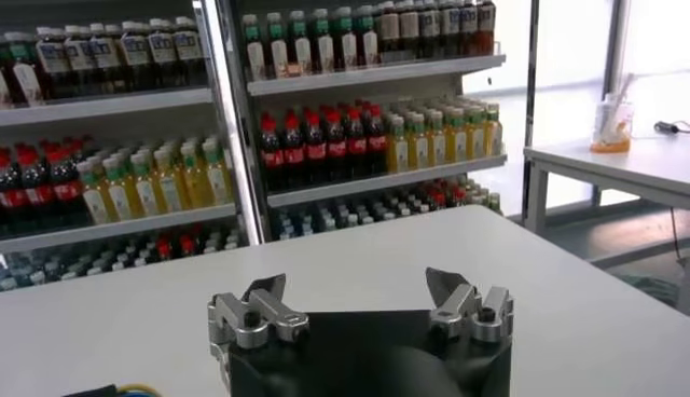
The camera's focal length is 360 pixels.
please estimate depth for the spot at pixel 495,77 about 1.821m
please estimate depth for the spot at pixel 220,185 about 1.129m
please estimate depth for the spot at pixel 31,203 about 1.030m
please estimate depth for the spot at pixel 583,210 about 2.335m
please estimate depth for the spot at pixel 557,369 about 0.332m
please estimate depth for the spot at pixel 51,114 about 0.981m
